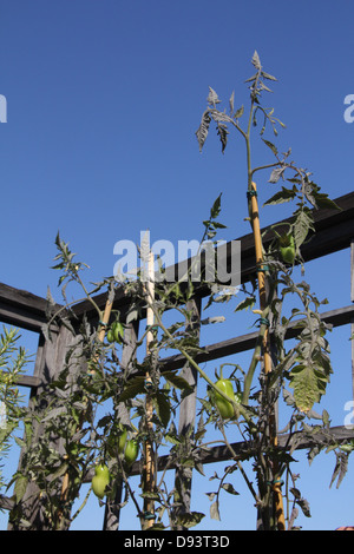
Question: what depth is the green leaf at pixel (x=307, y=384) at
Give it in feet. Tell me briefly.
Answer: Roughly 4.7 feet.

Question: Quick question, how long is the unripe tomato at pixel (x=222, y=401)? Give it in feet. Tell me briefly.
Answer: My estimate is 0.2 feet.

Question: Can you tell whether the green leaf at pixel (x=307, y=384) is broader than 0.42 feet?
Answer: No.

